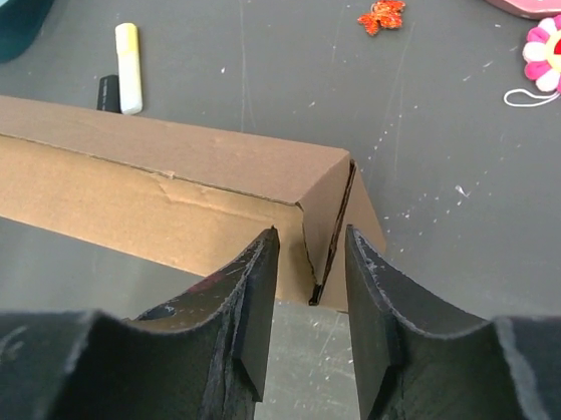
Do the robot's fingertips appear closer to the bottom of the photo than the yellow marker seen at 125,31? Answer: yes
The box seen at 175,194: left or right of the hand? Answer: left
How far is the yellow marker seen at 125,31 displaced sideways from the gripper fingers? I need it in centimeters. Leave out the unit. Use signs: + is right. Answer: -22.0
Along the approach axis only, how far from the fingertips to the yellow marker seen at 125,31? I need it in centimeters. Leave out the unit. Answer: 34.3
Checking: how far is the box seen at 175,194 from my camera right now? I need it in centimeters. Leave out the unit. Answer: 17.0
